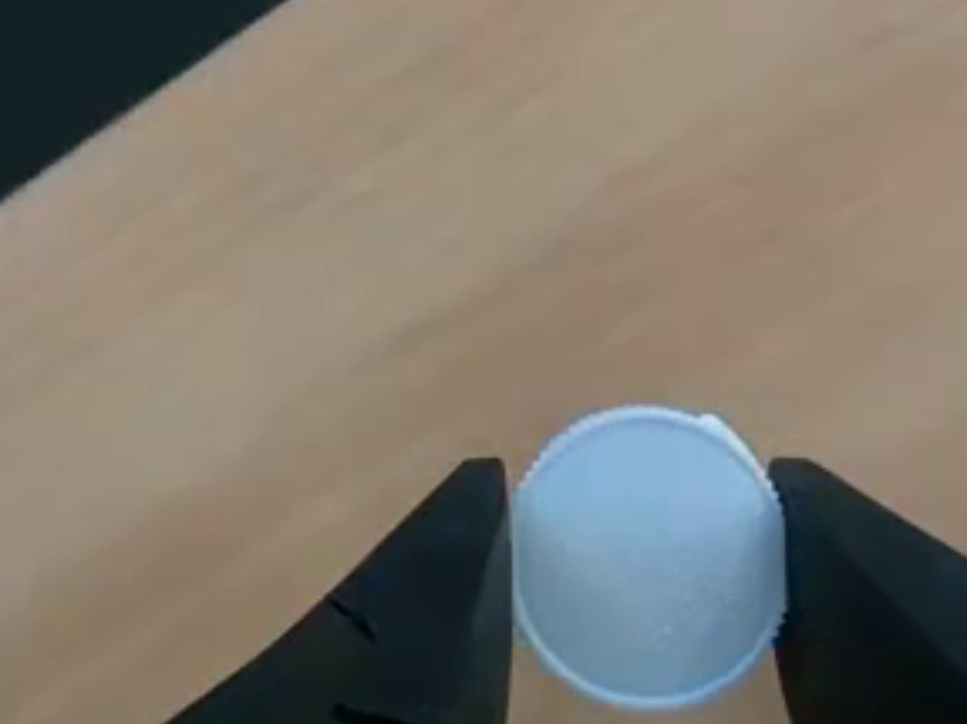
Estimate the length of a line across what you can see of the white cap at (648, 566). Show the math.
Actual size ≈ 2.6 cm
Edge pixels: (648, 409), (648, 708)
Size in the image = 708 − 409 = 299 px
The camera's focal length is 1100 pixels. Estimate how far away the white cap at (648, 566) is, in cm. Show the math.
Depth = focal length × actual size / size in the image = 1100 × 2.6 / 299 = 9.6 cm
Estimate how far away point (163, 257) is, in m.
0.169
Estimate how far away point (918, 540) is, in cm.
8.5
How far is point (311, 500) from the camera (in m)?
0.166
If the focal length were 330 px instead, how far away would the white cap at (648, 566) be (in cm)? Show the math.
Depth = focal length × actual size / size in the image = 330 × 2.6 / 299 = 2.9 cm
